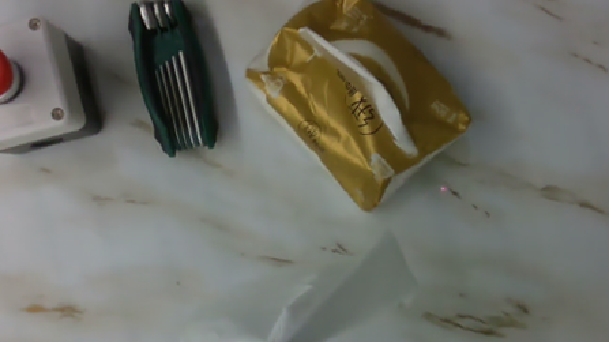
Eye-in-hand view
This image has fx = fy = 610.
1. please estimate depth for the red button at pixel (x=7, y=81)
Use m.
0.354 m
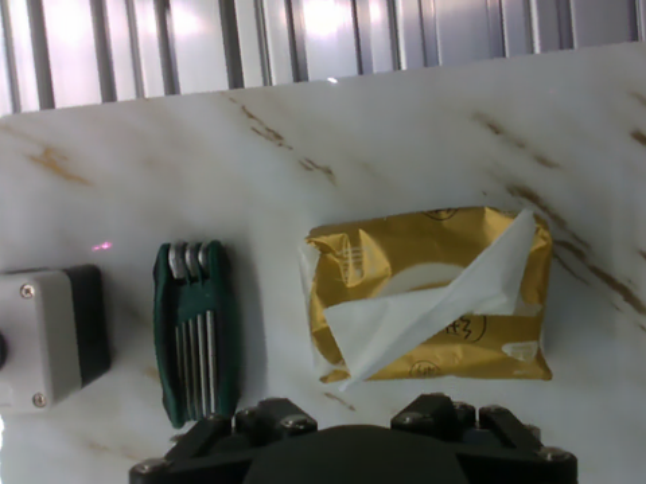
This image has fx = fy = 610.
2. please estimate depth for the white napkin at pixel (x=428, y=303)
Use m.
0.286 m
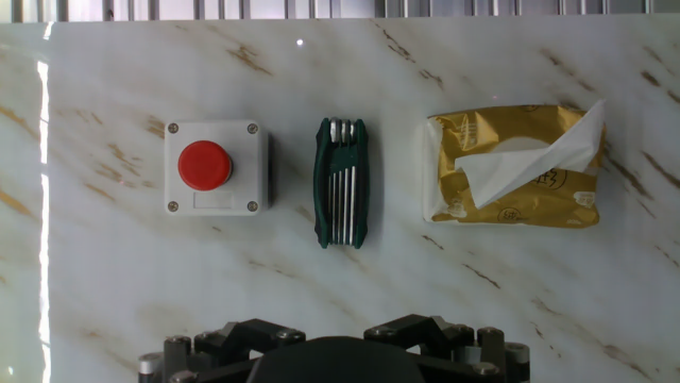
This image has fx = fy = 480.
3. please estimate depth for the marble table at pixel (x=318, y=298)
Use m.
0.419 m
